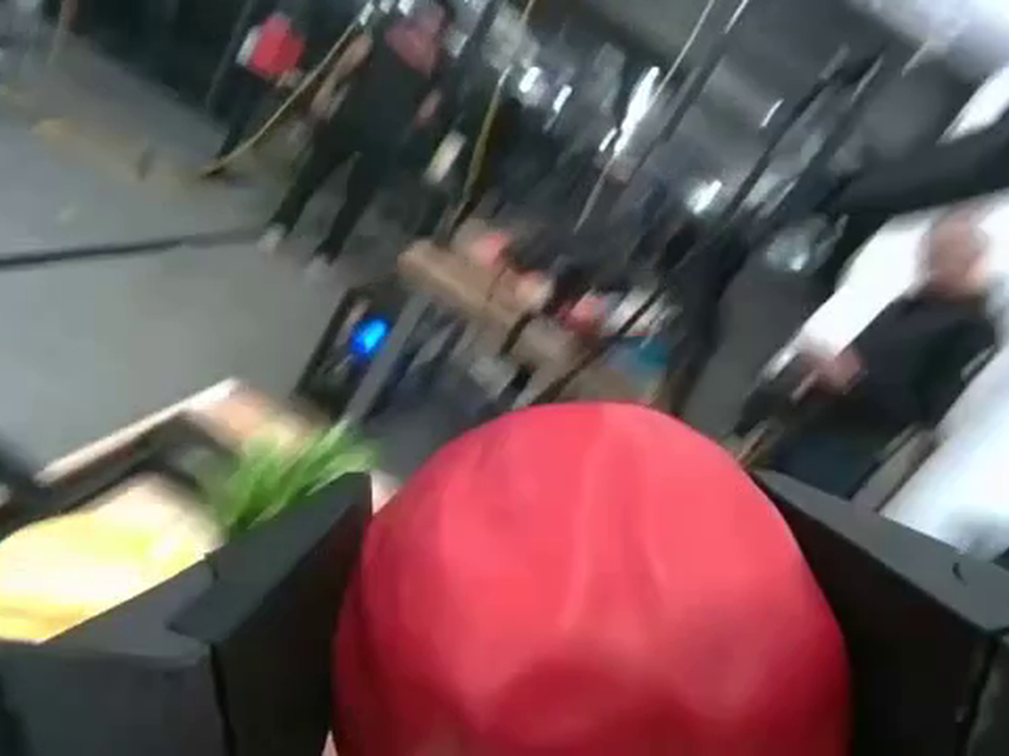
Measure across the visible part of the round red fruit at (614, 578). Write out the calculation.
Physical size ≈ 5.7 cm
Opposite edges: (349, 578), (814, 578)
Size in the image = 814 - 349 = 465 px
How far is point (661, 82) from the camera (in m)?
4.134
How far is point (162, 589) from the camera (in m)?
0.067
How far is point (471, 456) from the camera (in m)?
0.088
